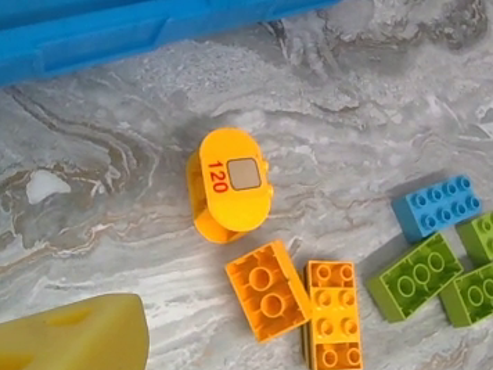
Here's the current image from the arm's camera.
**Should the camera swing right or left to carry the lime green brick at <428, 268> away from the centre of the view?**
Left

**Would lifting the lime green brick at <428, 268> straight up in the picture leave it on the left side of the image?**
No

